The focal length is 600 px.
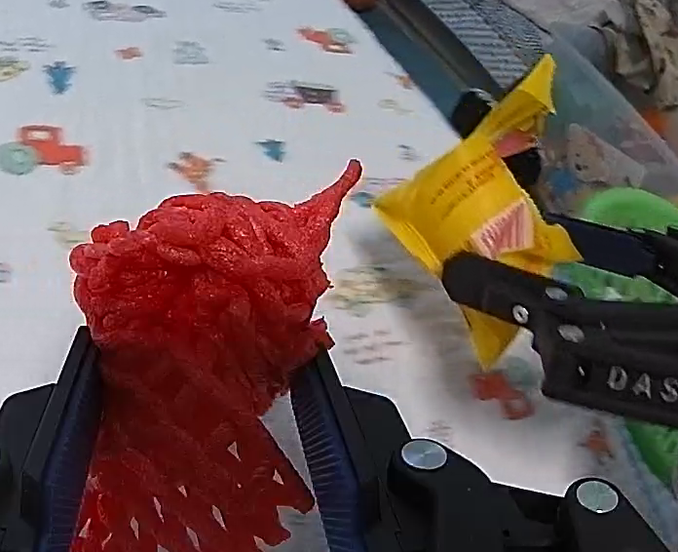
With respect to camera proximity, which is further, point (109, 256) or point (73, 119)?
point (73, 119)

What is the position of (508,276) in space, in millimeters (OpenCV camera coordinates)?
(56, 1, 195)

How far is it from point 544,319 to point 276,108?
23.3 centimetres

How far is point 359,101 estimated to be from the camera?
389mm

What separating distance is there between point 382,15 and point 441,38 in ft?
0.57

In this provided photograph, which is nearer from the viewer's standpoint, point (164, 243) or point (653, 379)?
point (164, 243)

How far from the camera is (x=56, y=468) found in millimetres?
75

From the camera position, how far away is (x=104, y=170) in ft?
0.88

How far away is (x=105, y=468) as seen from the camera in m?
0.12

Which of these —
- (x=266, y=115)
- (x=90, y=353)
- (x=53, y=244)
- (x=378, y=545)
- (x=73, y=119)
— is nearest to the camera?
(x=378, y=545)

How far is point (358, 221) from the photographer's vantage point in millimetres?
315

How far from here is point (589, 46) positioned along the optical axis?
91.4cm

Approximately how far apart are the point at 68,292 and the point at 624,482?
0.939 feet

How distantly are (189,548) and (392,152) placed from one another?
0.28 m

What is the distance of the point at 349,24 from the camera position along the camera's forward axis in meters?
0.46

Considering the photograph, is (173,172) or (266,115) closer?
(173,172)

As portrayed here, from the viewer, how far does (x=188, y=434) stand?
0.12 meters

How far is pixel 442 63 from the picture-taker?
114.0 cm

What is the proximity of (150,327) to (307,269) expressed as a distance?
3.4 cm

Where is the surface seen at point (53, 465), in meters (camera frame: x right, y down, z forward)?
(-0.039, 0.028, 0.075)

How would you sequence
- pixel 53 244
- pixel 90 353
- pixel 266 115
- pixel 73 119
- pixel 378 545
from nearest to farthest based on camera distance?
pixel 378 545
pixel 90 353
pixel 53 244
pixel 73 119
pixel 266 115

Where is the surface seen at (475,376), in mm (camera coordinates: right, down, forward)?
(67, 49, 281)
